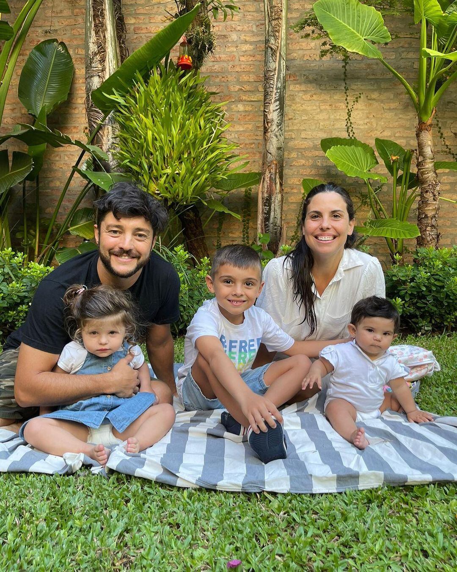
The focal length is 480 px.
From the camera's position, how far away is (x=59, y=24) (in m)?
5.97

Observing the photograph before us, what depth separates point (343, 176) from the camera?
6008 mm

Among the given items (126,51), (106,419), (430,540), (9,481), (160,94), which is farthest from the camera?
(126,51)

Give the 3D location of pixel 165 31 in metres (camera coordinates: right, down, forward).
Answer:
(-0.60, -2.41, 4.54)

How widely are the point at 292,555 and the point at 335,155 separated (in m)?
4.31

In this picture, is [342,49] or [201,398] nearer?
[201,398]

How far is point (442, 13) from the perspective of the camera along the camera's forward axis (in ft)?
14.9

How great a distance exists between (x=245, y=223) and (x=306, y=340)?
11.1ft

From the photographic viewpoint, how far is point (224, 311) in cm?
247

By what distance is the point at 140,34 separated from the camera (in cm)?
590

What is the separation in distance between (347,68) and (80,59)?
331 cm

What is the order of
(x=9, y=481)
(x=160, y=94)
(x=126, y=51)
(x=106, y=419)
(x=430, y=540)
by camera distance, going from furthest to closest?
(x=126, y=51) → (x=160, y=94) → (x=106, y=419) → (x=9, y=481) → (x=430, y=540)

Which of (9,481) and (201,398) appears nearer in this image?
(9,481)

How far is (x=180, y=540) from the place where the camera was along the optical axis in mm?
1450

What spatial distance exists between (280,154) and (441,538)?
452 centimetres

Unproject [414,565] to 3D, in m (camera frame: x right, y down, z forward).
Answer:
(0.51, 0.77, 1.33)

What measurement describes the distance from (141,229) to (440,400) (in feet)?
6.36

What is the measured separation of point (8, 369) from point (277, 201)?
3.68 metres

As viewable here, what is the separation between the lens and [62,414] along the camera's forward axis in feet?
6.63

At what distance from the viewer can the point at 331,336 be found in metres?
2.81

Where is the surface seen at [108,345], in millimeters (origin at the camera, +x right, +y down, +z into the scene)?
(-538, 269, 2156)

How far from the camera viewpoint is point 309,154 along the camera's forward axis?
19.6 ft

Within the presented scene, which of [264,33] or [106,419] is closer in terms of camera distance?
[106,419]
